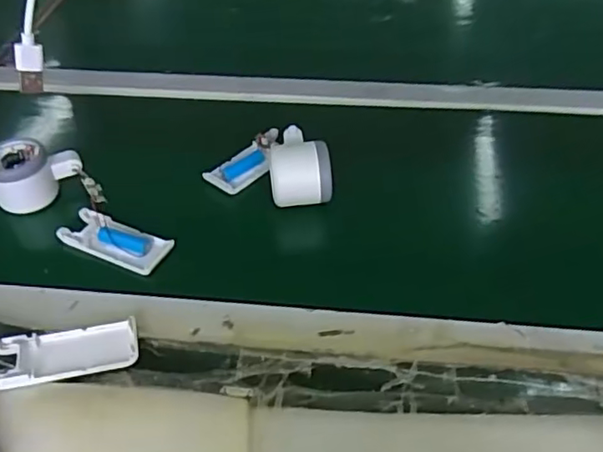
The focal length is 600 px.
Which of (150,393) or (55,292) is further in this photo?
(55,292)

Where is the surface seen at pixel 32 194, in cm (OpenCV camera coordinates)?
(-25.8, -3.0, 57.7)

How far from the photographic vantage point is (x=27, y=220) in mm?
593

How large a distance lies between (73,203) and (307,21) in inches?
20.49

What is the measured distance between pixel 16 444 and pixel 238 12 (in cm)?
77.0

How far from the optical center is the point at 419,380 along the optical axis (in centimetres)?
43.9

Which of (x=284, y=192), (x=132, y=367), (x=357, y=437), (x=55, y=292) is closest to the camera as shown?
(x=357, y=437)

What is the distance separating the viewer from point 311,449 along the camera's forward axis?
1.310ft

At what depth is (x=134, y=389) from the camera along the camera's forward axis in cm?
43.2

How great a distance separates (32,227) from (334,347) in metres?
0.335

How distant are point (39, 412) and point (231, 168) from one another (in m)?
0.289

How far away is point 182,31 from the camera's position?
3.278 ft

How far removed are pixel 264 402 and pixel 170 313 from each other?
0.379ft

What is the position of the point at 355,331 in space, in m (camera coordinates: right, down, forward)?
(0.042, 0.083, 0.471)

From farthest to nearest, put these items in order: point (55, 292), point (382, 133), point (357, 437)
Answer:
point (382, 133) > point (55, 292) > point (357, 437)

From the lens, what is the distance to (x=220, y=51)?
100.3 centimetres

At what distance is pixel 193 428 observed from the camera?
40.9 cm

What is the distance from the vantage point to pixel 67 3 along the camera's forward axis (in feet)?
3.179

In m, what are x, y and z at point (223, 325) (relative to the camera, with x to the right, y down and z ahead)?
(-0.062, 0.079, 0.477)

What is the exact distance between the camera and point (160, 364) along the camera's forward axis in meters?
0.454

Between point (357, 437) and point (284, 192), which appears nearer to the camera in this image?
point (357, 437)

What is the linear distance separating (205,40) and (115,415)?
734 mm
